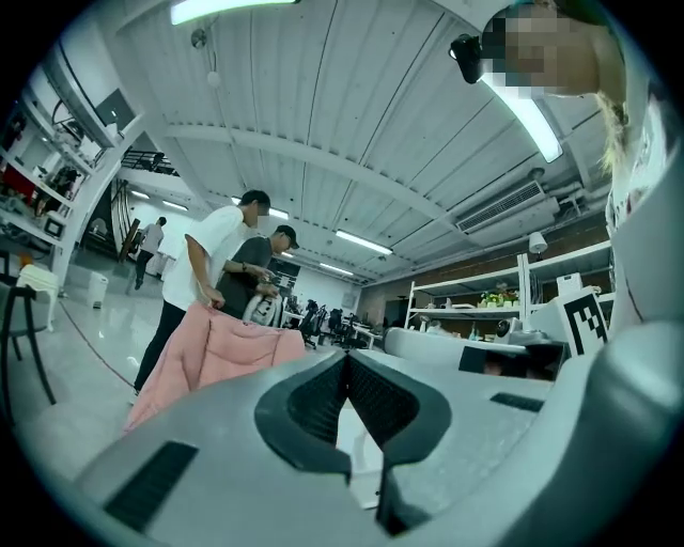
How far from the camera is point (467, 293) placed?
2.384 m

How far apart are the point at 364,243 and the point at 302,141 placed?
2186 millimetres

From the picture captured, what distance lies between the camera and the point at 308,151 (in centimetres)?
183.3

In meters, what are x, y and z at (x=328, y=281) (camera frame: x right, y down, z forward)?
(-0.483, 0.369, 5.096)

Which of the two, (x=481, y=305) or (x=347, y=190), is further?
(x=347, y=190)

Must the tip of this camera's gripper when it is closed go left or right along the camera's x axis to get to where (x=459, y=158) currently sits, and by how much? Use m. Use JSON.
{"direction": "right", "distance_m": 1.367}

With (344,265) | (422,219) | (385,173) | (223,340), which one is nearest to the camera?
(223,340)

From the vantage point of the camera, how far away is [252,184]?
282.2cm

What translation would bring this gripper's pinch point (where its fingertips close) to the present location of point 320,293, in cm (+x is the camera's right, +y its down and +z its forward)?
(-75.0, 67.8, 485.8)

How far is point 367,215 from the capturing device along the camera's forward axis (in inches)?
120.26

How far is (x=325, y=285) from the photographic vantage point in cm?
504.8

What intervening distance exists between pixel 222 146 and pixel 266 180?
0.997 m

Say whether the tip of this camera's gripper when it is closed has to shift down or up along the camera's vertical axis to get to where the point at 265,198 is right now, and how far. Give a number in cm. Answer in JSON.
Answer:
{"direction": "up", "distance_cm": 55.5}

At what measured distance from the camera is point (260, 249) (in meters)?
1.200

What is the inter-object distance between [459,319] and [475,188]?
2.087 meters

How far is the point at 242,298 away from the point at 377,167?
2219 millimetres

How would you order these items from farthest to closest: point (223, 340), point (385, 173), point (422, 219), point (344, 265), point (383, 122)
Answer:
point (344, 265)
point (422, 219)
point (385, 173)
point (383, 122)
point (223, 340)

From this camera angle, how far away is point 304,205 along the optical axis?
3234 mm

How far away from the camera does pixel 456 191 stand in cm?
189.5

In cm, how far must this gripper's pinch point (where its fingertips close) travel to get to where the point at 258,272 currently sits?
111.9

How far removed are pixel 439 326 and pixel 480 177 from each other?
89.43 inches

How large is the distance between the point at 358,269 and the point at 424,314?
2675mm

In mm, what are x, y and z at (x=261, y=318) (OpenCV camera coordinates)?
(-602, 358, 1074)

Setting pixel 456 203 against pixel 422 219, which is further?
pixel 422 219

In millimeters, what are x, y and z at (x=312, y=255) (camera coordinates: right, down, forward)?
(-968, -439, 4924)

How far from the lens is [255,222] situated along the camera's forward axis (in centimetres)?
100.2

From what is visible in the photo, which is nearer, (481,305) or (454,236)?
(481,305)
